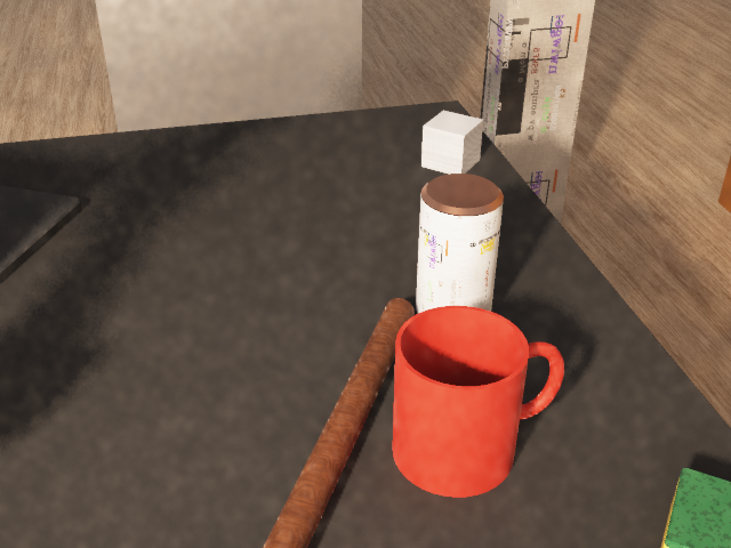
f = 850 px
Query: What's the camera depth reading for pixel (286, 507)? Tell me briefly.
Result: Pixel (286, 507) is at a depth of 54.1 centimetres.
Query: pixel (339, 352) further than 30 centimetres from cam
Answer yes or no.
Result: yes
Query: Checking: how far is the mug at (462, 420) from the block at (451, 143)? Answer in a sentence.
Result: The Euclidean distance from the mug at (462, 420) to the block at (451, 143) measures 47.2 centimetres.
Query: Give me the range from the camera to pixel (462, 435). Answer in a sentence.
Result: The distance between the camera and pixel (462, 435) comes out to 54.4 centimetres.
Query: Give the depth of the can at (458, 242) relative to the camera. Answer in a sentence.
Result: The can at (458, 242) lies at roughly 67.1 centimetres from the camera.
